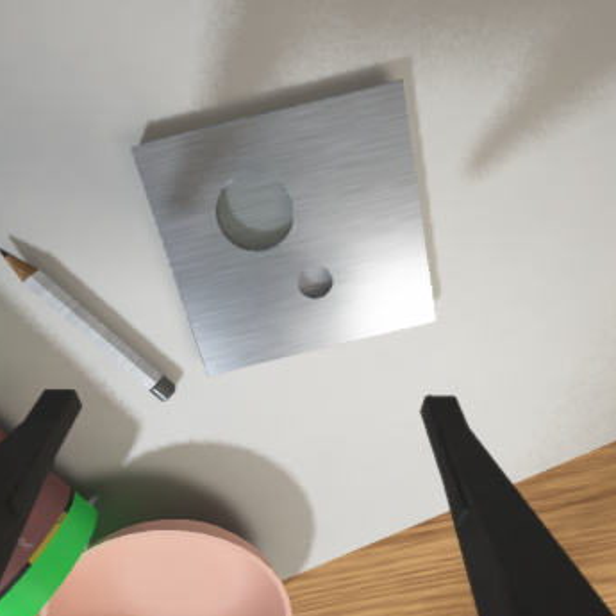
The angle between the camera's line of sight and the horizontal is 69 degrees.
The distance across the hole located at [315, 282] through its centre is 1.5 centimeters.
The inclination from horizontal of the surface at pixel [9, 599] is 31 degrees.
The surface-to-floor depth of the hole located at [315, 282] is 0.6 centimeters.
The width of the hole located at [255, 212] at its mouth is 3.2 centimeters.
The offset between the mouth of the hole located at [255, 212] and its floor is 0.8 centimeters.
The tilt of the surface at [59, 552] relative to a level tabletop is 68 degrees.
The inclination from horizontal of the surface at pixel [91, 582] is 38 degrees.
